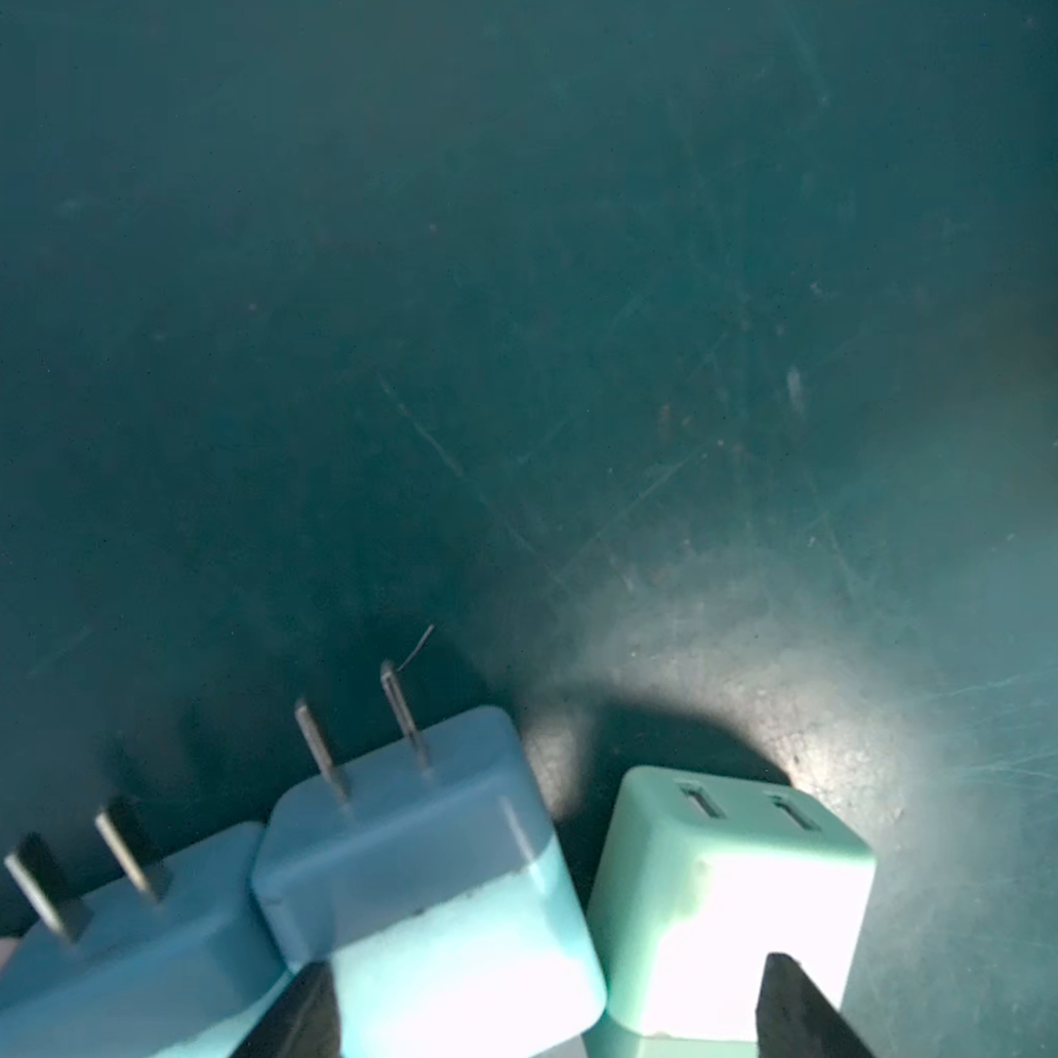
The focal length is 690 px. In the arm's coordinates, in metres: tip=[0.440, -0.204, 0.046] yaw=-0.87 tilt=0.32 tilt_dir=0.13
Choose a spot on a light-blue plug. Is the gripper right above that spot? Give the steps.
Light-blue plug: pixel (429, 900)
Going straight down, the gripper lands at: (545, 933)
Error right in the image ≈ -0.016 m
Error up in the image ≈ 0.007 m
Image right, in the arm's axes = (cos(yaw), sin(yaw)) = (cos(-0.87), sin(-0.87)) = (0.645, -0.764)
Image up, in the arm's axes = (-sin(yaw), cos(yaw)) = (0.764, 0.645)
Move = error right × image right + error up × image up = -0.016 × (0.645, -0.764) + 0.007 × (0.764, 0.645) = (-0.005, 0.017) m
Target = tip + move = (0.440, -0.204) + (-0.005, 0.017) = (0.435, -0.187) m
Distance to move = √((-0.005)² + 0.017²) = 0.018 m
Lined up (within 0.02 m)? 0.018 < 0.02, so yes
